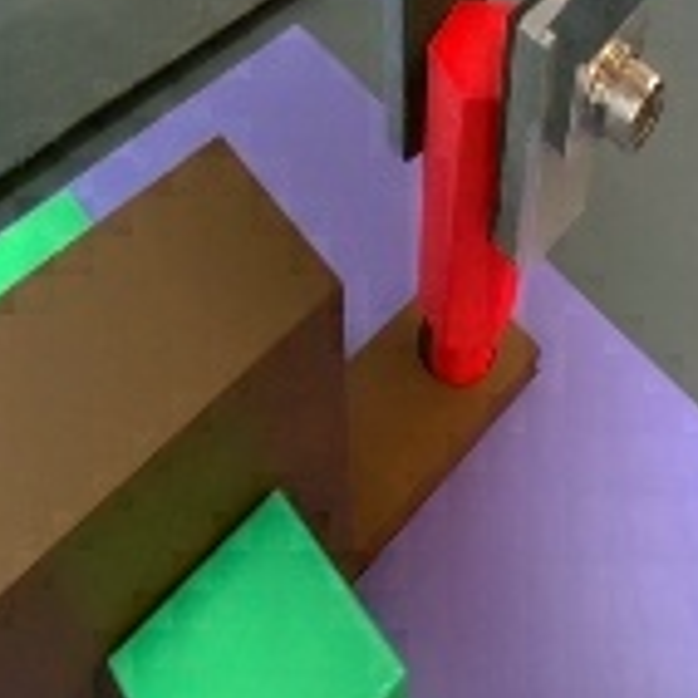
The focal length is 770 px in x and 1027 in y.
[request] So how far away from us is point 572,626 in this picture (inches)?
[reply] 6.4 inches.
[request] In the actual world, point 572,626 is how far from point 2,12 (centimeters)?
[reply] About 27.6 centimeters apart.
